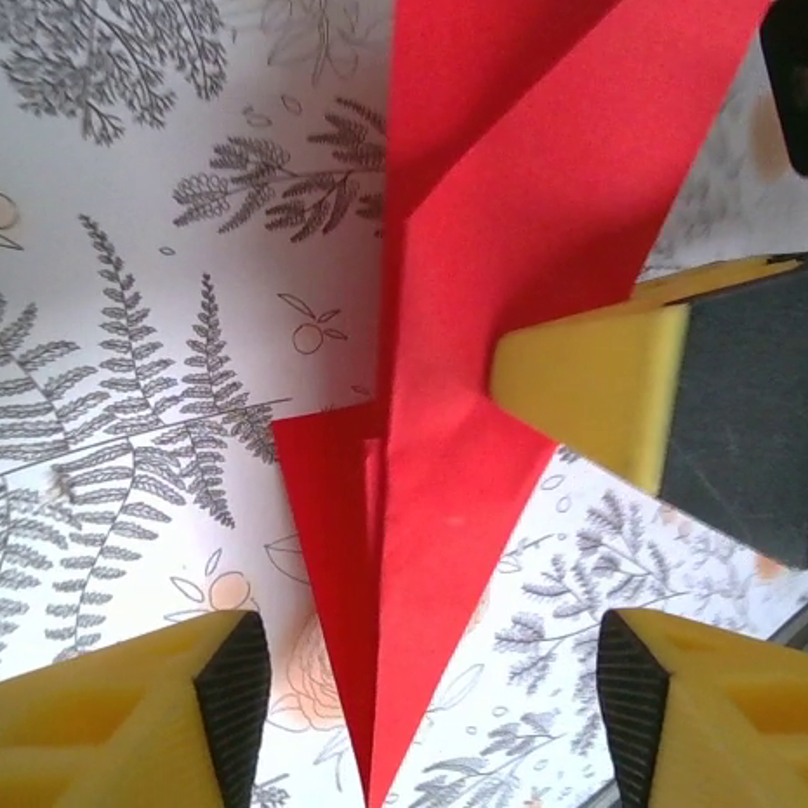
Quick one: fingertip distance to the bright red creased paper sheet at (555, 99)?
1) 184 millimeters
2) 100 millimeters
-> 2)
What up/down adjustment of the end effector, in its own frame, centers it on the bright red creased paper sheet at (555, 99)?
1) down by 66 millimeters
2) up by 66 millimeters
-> 2)
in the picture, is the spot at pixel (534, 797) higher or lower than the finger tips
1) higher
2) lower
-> 2)
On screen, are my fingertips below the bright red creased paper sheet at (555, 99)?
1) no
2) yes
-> 2)
